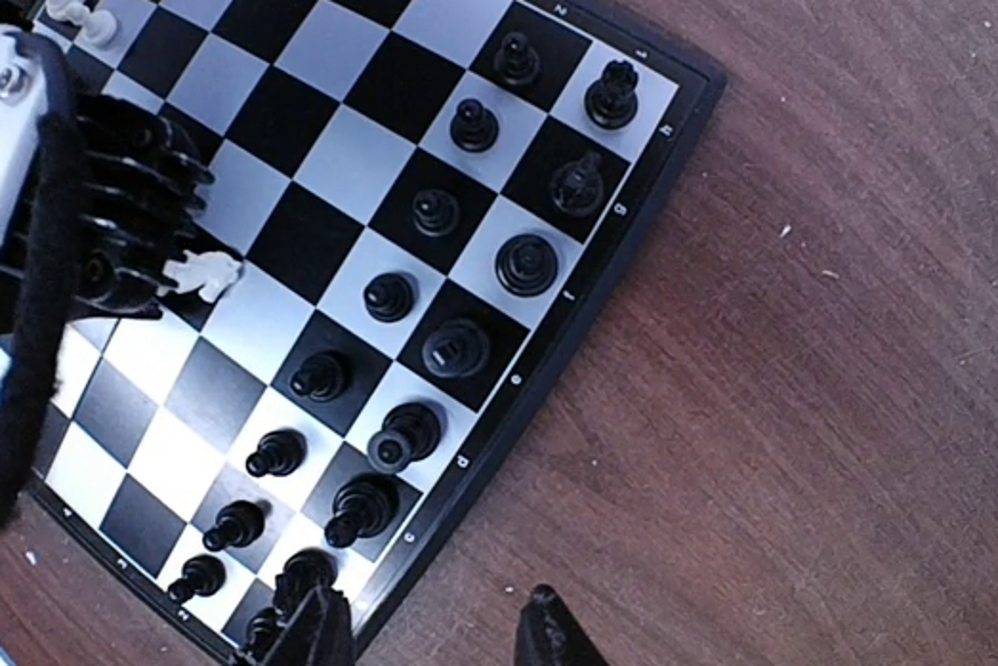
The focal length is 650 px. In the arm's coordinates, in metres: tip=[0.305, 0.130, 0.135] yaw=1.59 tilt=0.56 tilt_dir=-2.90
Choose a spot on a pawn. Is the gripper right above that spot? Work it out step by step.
Pawn: pixel (241, 521)
Where the gripper would land: (479, 481)
Gap right in the image ≈ -0.080 m
Gap up in the image ≈ -0.016 m
Image right, in the arm's axes = (cos(yaw), sin(yaw)) = (cos(1.59), sin(1.59)) = (-0.019, 1.000)
Image up, in the arm's axes = (-sin(yaw), cos(yaw)) = (-1.000, -0.019)
Move = gap right * image right + gap up * image up = -0.080 * (-0.019, 1.000) + (-0.016) * (-1.000, -0.019) = (0.018, -0.080) m
New position = tip + move = (0.305, 0.130) + (0.018, -0.080) = (0.323, 0.050) m
Distance to move = sqrt(0.018^2 + (-0.080)^2) = 0.082 m
Lined up (within 0.02 m)? 0.082 >= 0.02, so no
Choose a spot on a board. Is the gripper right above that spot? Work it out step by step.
Board: pixel (317, 33)
Where the gripper would land: (479, 481)
Gap right in the image ≈ -0.053 m
Gap up in the image ≈ 0.155 m
Image right, in the arm's axes = (cos(yaw), sin(yaw)) = (cos(1.59), sin(1.59)) = (-0.019, 1.000)
Image up, in the arm's axes = (-sin(yaw), cos(yaw)) = (-1.000, -0.019)
Move = gap right * image right + gap up * image up = -0.053 * (-0.019, 1.000) + 0.155 * (-1.000, -0.019) = (-0.154, -0.056) m
New position = tip + move = (0.305, 0.130) + (-0.154, -0.056) = (0.151, 0.074) m
Distance to move = sqrt((-0.154)^2 + (-0.056)^2) = 0.164 m
Lined up (within 0.02 m)? 0.164 >= 0.02, so no
